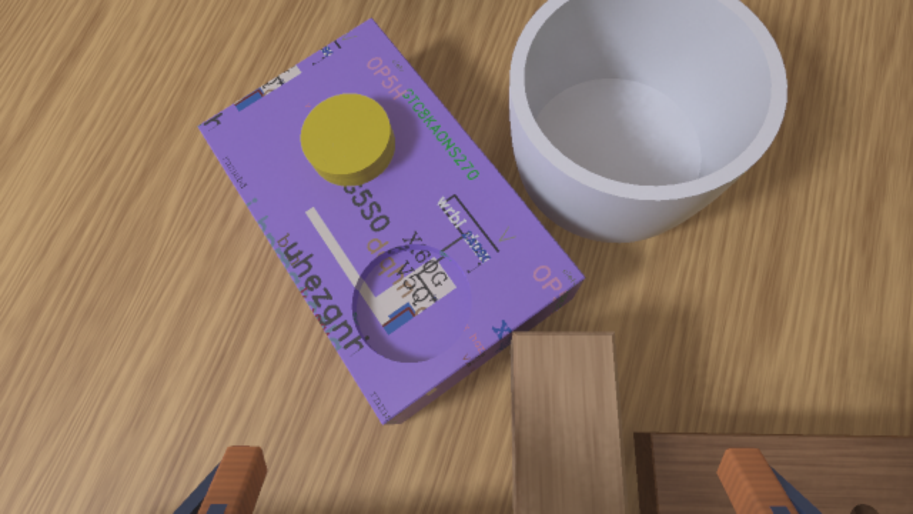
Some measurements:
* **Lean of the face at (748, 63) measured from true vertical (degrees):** 1 deg
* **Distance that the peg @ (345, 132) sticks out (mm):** 10 millimetres
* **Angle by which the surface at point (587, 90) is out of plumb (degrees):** 89 deg
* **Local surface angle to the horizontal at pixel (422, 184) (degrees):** 0 deg
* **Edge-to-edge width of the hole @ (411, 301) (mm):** 41 millimetres
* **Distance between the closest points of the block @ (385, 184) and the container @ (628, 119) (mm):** 9 millimetres
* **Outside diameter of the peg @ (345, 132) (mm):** 32 millimetres
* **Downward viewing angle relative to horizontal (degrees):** 72 deg
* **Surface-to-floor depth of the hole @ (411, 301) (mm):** 6 millimetres
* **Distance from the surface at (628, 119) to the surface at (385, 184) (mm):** 111 millimetres
